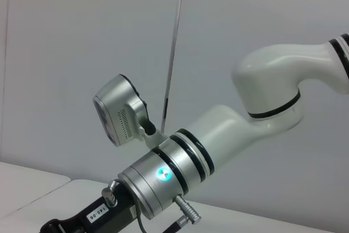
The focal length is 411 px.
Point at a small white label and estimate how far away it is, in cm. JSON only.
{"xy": [93, 215], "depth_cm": 44.1}
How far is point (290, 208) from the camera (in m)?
0.786
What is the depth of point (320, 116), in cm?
74.9
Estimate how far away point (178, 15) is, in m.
0.792
